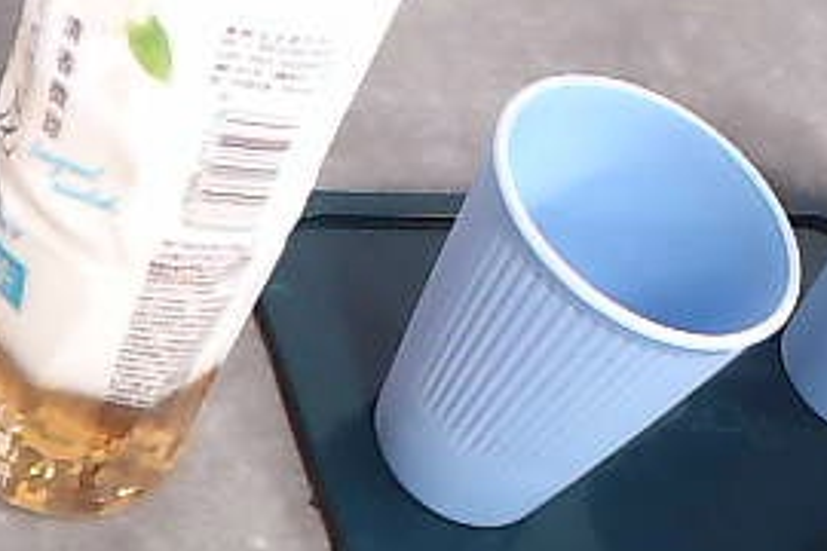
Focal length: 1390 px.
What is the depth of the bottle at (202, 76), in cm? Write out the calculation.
Actual span ≈ 6.1 cm
Edge pixels: (18, 33), (343, 109)
Apparent span = sqrt((343 - 18)^2 + (109 - 33)^2) = 334 px
Distance from the camera = focal length * actual span / apparent span = 1390 * 6.1 / 334 = 25.4 cm
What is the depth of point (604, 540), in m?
0.424
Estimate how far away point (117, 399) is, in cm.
32.0
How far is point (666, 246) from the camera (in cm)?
38.4
